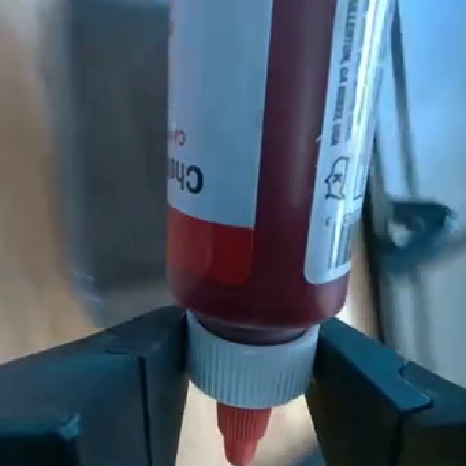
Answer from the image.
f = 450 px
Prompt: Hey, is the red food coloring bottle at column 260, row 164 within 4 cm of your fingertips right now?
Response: No.

